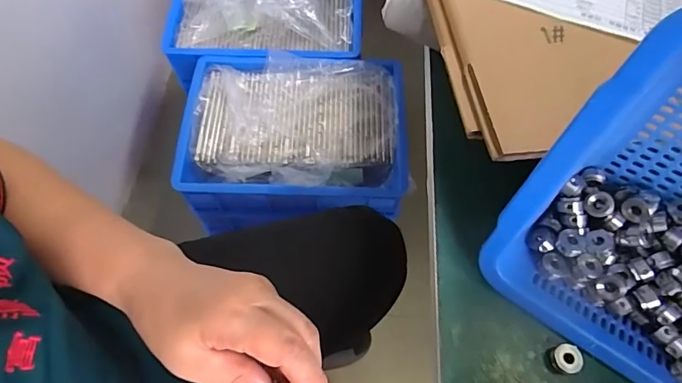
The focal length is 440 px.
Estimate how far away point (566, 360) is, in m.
0.31
